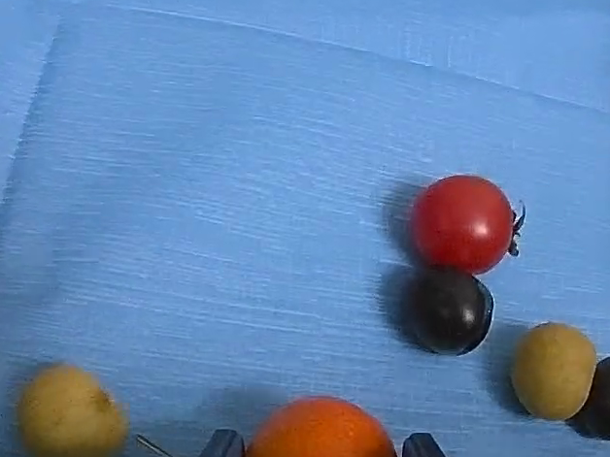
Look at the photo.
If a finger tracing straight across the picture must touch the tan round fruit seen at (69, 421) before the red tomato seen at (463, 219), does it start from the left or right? left
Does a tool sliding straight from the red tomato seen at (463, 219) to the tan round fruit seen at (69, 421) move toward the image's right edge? no
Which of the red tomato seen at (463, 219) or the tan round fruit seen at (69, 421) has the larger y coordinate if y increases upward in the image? the red tomato
